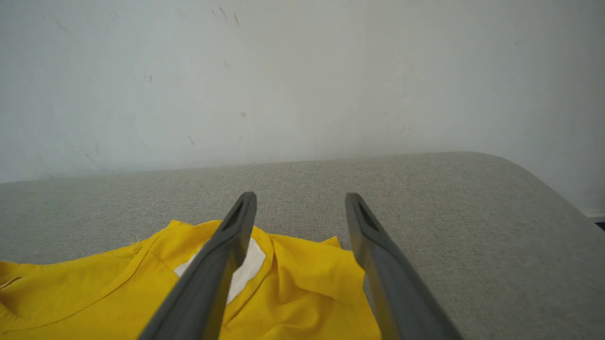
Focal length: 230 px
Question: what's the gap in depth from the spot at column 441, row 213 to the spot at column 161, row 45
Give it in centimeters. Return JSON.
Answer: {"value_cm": 12.6}

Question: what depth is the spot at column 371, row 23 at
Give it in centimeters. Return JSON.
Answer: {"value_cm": 34.7}

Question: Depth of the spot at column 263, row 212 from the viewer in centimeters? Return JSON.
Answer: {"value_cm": 27.8}

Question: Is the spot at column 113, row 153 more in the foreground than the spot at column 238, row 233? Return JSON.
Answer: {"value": false}

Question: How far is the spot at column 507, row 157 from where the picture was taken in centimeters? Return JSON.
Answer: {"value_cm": 45.6}

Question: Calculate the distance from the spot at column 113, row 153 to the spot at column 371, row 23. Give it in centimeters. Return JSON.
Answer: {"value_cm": 58.1}

